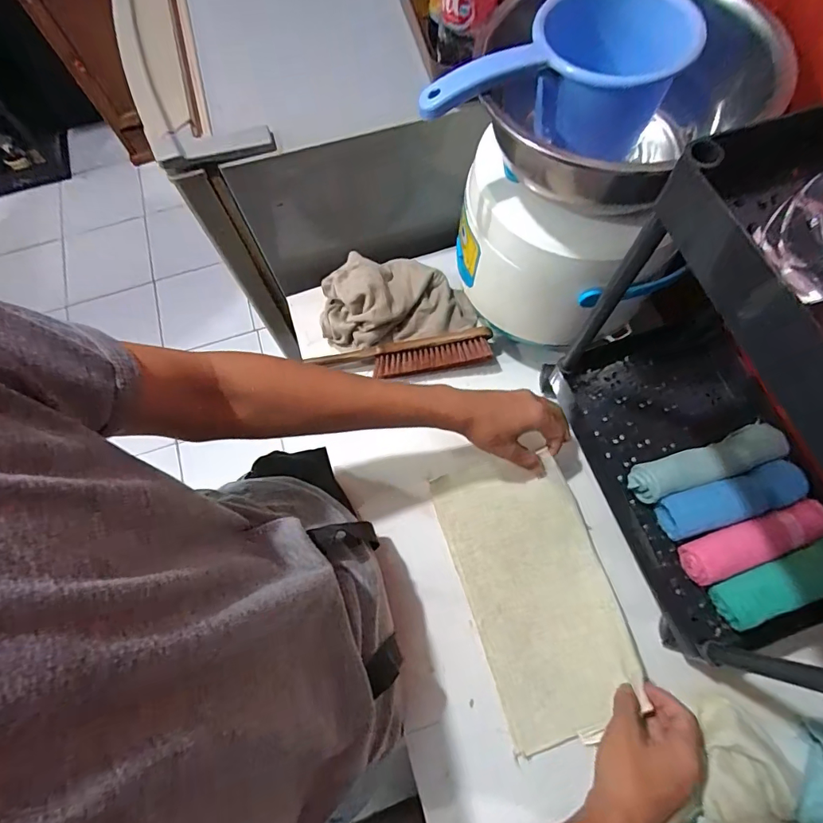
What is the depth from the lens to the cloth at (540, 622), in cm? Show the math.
Opposite edges: (494, 457), (591, 744)
Physical size parallel to the image plane ≈ 32.4 cm
Size in pixels = √((591 − 494)² + (744 − 457)²) = 303 px
Focal length ≈ 470 px
Depth = focal length × physical size / size in pixels = 470 × 32.4 / 303 = 50.3 cm
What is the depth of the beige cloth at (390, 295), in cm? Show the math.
Opposite edges: (321, 329), (471, 304)
Physical size parallel to the image plane ≈ 19.4 cm
Size in pixels = √((471 − 321)² + (329 − 304)²) = 152 px
Depth = focal length × physical size / size in pixels = 470 × 19.4 / 152 = 60.0 cm
